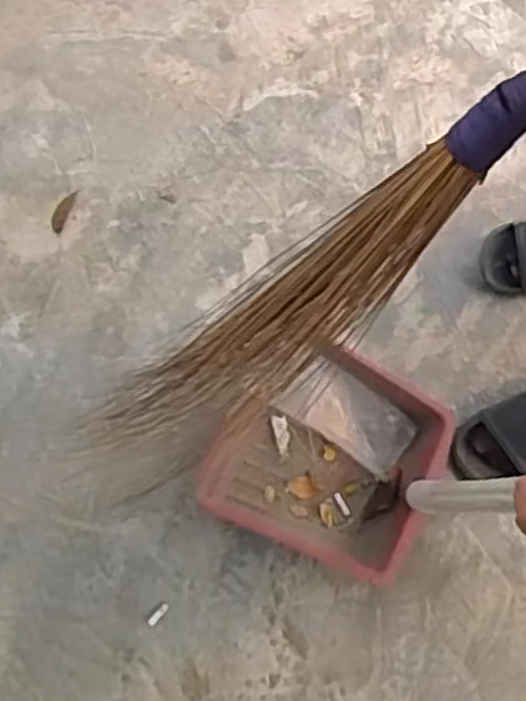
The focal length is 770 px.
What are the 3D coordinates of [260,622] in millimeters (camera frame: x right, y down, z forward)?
(1, 338, 1094)

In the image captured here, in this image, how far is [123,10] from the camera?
4.072ft

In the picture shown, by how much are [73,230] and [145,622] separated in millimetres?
549

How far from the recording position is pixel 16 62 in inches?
48.62

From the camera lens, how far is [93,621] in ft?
3.595

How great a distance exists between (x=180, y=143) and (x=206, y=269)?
218 millimetres

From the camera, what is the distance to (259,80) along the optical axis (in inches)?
47.67

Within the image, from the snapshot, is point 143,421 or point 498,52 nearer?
point 143,421

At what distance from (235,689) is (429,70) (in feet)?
3.061

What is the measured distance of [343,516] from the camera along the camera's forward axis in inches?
41.77

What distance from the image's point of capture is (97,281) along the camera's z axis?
1168 mm

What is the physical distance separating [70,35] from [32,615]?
2.843ft

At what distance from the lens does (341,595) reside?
1.089 m

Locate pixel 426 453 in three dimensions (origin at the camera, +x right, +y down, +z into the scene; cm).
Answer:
(22.0, 12.9, 106.5)

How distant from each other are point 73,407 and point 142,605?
0.274 metres

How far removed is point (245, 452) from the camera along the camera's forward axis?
3.520 ft

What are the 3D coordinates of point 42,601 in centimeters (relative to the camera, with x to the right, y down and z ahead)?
(-28.0, 30.9, 109.9)

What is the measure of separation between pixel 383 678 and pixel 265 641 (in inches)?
6.16

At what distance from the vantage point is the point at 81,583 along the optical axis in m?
1.104

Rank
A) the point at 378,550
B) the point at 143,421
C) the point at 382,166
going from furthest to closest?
the point at 382,166 > the point at 378,550 > the point at 143,421

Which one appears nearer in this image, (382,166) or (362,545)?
(362,545)

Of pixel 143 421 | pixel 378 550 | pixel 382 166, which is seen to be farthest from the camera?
pixel 382 166
